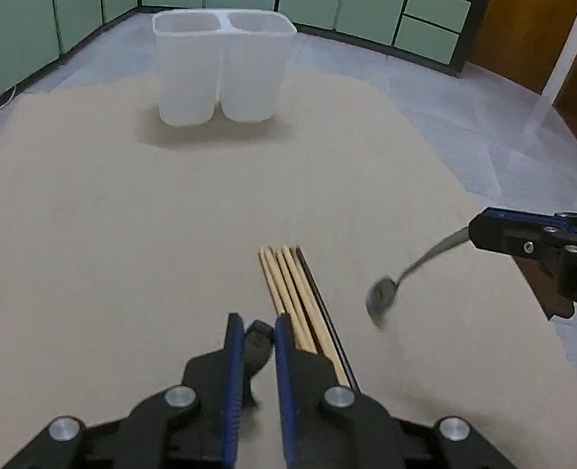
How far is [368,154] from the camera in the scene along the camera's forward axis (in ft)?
1.413

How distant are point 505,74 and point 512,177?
160.0 centimetres

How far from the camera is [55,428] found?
5.6 centimetres

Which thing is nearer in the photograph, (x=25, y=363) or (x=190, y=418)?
(x=190, y=418)

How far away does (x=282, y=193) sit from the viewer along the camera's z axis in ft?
1.186

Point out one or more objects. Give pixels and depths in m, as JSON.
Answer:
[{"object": "beige table", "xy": [196, 214], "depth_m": 0.326}, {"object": "metal spoon", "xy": [382, 293], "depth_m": 0.295}, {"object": "white two-compartment utensil holder", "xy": [222, 68], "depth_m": 0.368}]

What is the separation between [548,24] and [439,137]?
1.850 meters

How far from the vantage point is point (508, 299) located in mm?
325

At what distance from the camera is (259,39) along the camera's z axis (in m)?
0.348

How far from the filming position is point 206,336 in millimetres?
256

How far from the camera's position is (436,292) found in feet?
1.038

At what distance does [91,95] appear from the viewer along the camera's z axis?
429 millimetres

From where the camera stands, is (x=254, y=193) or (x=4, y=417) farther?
(x=254, y=193)

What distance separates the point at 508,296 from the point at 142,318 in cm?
33.7

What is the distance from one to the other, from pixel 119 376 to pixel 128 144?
0.255 meters

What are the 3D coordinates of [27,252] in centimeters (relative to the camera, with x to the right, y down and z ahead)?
(-22.5, 1.6, 26.7)

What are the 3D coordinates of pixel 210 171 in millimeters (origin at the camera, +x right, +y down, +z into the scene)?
(-77, -63, 366)

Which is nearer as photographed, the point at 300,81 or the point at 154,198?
the point at 154,198
